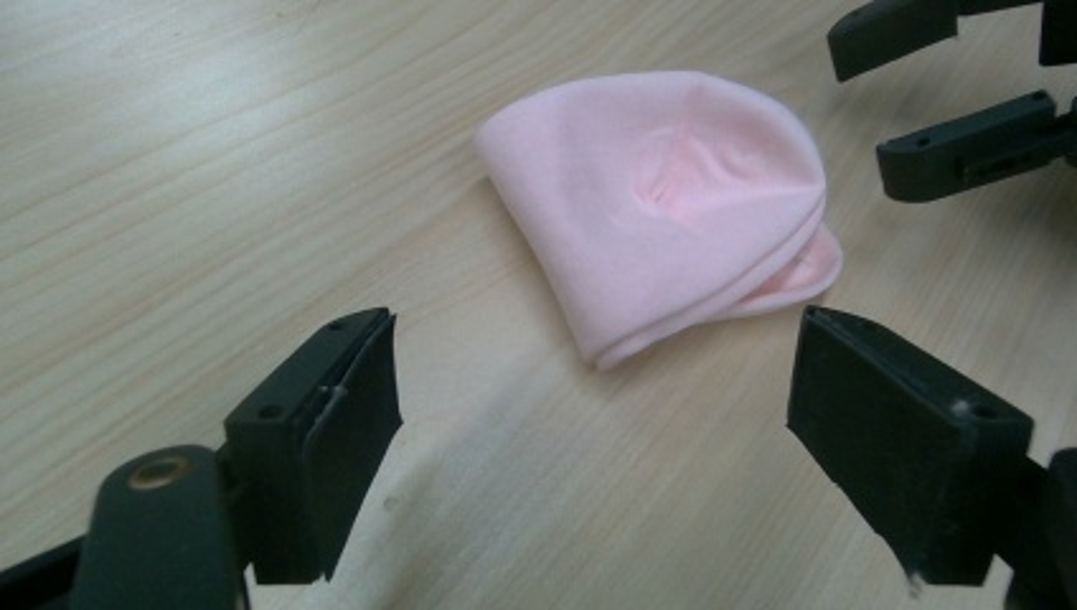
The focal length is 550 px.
the pink cloth at pixel 656,169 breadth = 3.5 inches
